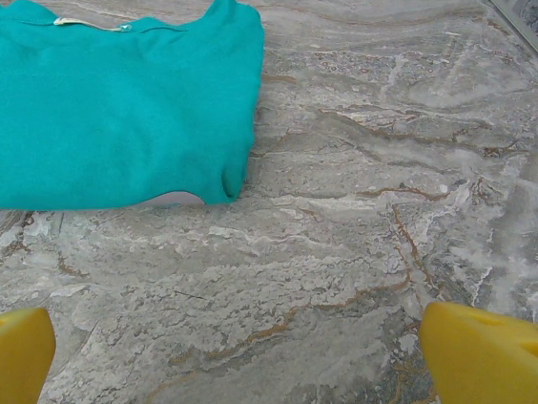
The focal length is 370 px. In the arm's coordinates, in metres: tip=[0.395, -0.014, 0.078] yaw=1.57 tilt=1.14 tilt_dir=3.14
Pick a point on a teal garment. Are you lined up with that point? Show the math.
Teal garment: at (51, 116)
Spot straight below the gripper: (239, 380)
Offset right in the image: about -0.088 m
Offset up in the image: about 0.109 m
Image right, in the arm's axes = (cos(yaw), sin(yaw)) = (cos(1.57), sin(1.57)) = (0.001, 1.000)
Image up, in the arm's axes = (-sin(yaw), cos(yaw)) = (-1.000, 0.001)
Move = offset right * image right + offset up * image up = -0.088 * (0.001, 1.000) + 0.109 * (-1.000, 0.001) = (-0.109, -0.088) m
Goal = tip + move = (0.395, -0.014) + (-0.109, -0.088) = (0.286, -0.102) m
Length of the move = sqrt((-0.109)^2 + (-0.088)^2) = 0.140 m
Lined up (within 0.02 m)? 0.140 >= 0.02, so no
